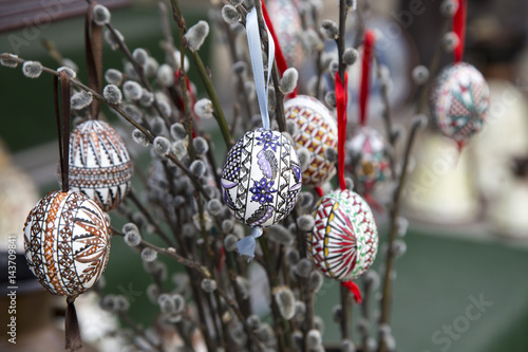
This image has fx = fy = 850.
**Question:** Width across the painted easter egg at pixel (67, 242), please. Measure in centimetres. No need to be exact.
**Answer:** 5 centimeters wide.

**Question:** Give me the longest visible dimension of the red ribbon at pixel (341, 124). Measure in centimetres. No need to be exact.
**Answer:** around 7 centimeters

**Question:** Compute the real length of the white ribbon at pixel (260, 62). Measure in centimetres. No need to be exact.
**Answer:** It's 7 centimeters long.

